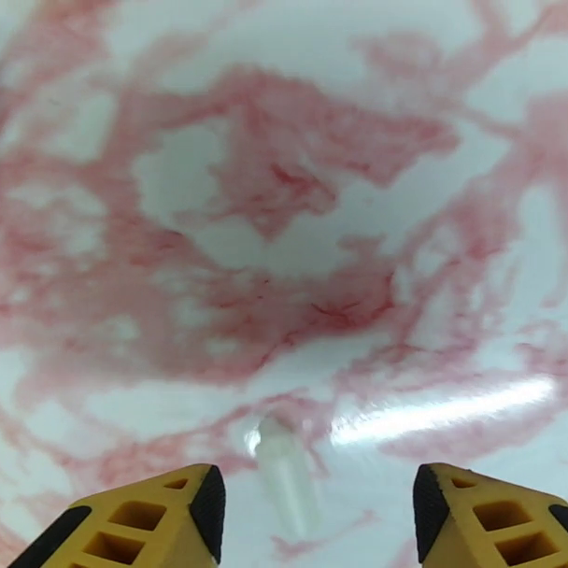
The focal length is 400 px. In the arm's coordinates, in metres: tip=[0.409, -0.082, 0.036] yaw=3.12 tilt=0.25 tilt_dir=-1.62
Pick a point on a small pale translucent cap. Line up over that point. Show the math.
Small pale translucent cap: at (287, 472)
Where the gripper would land: (326, 422)
Offset right in the picture ≈ -0.014 m
Offset up in the picture ≈ -0.022 m
Picture right, in the arm's axes = (cos(yaw), sin(yaw)) = (cos(3.12), sin(3.12)) = (-1.000, 0.022)
Picture up, in the arm's axes = (-sin(yaw), cos(yaw)) = (-0.022, -1.000)
Move = offset right · picture right + offset up · picture up = -0.014 · (-1.000, 0.022) + (-0.022) · (-0.022, -1.000) = (0.014, 0.022) m
New position = tip + move = (0.409, -0.082) + (0.014, 0.022) = (0.423, -0.060) m
Distance to move = √(0.014² + 0.022²) = 0.026 m
Lined up to begin with (within 0.02 m)? 0.026 ≥ 0.02, so no
